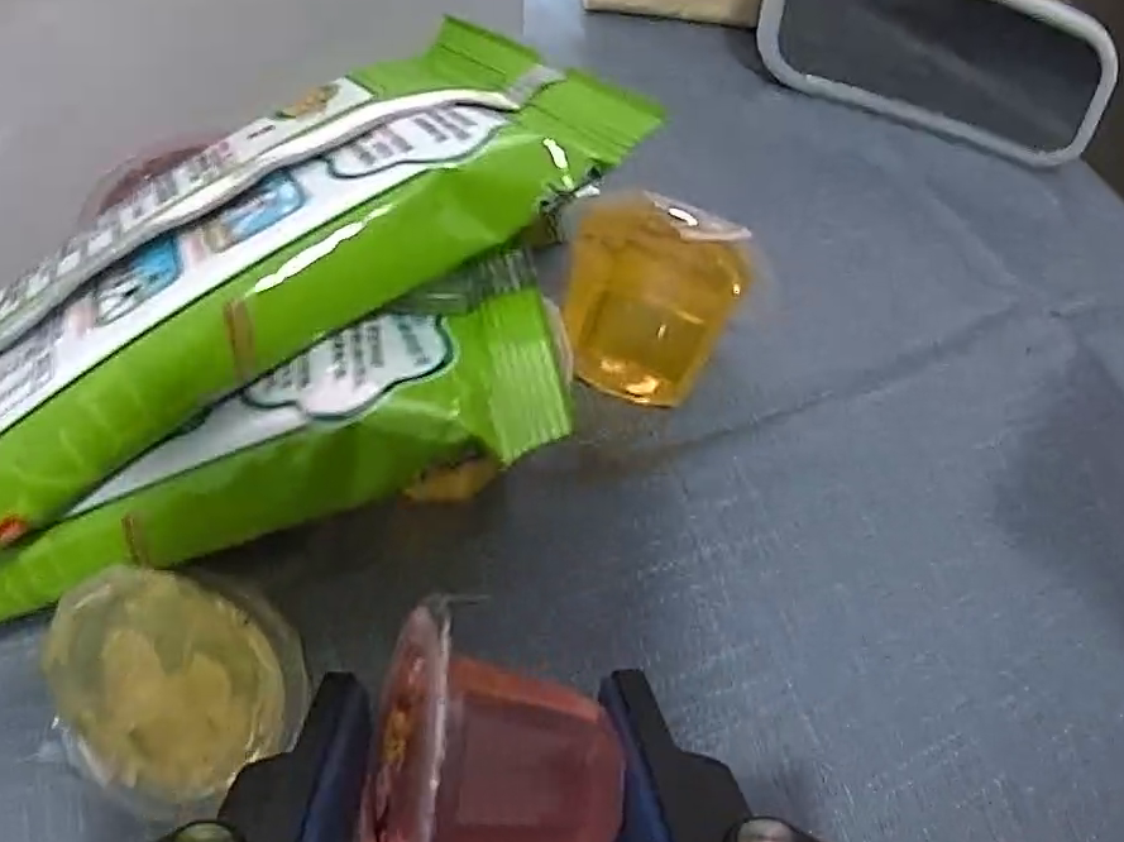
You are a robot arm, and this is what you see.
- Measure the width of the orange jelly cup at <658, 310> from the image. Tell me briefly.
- Approximately 3.4 cm.
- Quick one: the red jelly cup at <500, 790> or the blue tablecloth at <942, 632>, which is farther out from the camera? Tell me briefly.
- It would be the blue tablecloth.
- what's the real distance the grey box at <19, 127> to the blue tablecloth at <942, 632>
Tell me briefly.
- About 22.5 cm apart.
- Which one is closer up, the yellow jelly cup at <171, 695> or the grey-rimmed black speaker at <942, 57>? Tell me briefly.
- The yellow jelly cup is the nearer one.
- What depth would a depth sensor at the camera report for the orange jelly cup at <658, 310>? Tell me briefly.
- That's 14.5 cm.
